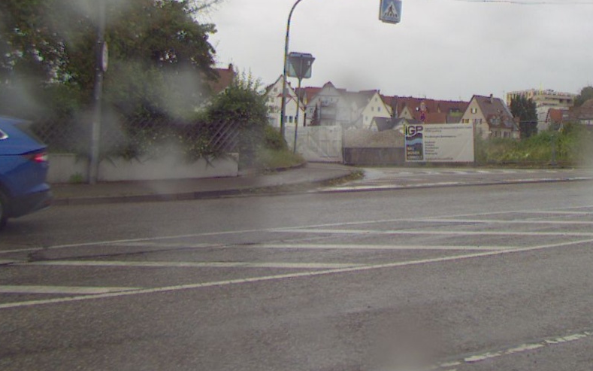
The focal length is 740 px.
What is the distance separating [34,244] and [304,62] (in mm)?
14130

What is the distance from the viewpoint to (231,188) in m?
14.7

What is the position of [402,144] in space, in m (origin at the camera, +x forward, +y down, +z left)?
(35.90, -1.91, -5.19)

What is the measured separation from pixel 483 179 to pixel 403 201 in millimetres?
5103

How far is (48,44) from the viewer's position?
16101 millimetres

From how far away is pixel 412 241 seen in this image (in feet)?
30.4

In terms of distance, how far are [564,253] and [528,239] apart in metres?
0.81

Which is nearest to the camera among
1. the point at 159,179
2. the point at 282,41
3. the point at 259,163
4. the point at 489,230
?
the point at 489,230

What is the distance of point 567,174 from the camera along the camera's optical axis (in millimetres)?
19213

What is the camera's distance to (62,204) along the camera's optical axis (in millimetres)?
10009

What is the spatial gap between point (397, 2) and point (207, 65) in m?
8.32

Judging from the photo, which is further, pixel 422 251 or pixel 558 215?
pixel 558 215

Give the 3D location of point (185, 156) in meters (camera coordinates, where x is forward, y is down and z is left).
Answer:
(16.93, -0.66, 2.51)

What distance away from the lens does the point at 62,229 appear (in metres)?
9.96

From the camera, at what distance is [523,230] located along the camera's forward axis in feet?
33.3

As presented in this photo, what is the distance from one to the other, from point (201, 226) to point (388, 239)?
104 inches

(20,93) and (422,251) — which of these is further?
(20,93)

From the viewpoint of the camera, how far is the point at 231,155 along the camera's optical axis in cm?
1742

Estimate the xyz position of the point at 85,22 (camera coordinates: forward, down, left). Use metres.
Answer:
(17.04, -3.63, 4.86)

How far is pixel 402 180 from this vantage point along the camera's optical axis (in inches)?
679

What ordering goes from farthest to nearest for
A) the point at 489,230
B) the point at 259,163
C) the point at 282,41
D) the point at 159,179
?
the point at 282,41, the point at 259,163, the point at 159,179, the point at 489,230

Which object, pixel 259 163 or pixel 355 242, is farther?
pixel 259 163

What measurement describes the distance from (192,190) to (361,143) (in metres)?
23.8
